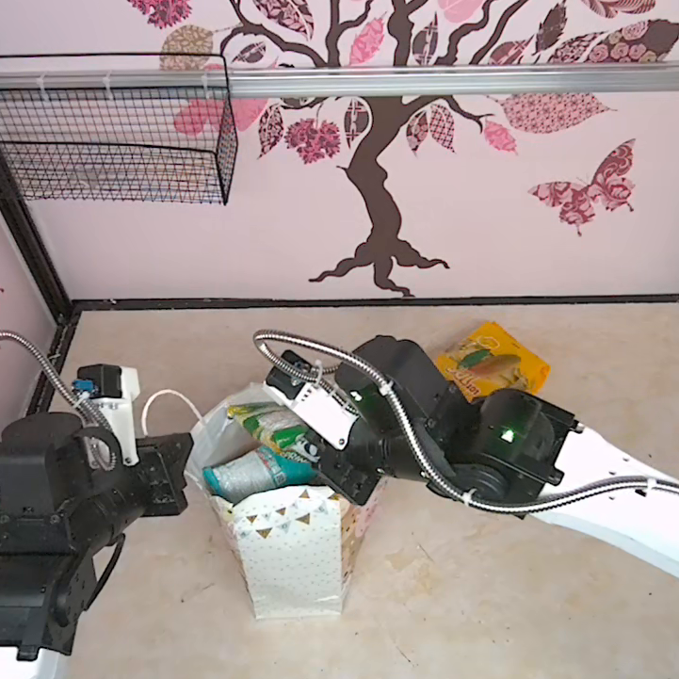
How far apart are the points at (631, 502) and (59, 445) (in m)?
0.405
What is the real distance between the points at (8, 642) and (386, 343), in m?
0.327
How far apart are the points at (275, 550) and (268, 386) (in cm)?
23.6
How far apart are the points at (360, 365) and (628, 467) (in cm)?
19.8
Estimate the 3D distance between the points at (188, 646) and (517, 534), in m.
0.459
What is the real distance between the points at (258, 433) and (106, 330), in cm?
62.1
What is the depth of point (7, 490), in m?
0.490
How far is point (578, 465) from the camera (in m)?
0.469
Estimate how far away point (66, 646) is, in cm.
47.4
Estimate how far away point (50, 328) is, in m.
1.245
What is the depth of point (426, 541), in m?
0.945
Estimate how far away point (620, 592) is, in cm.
89.9
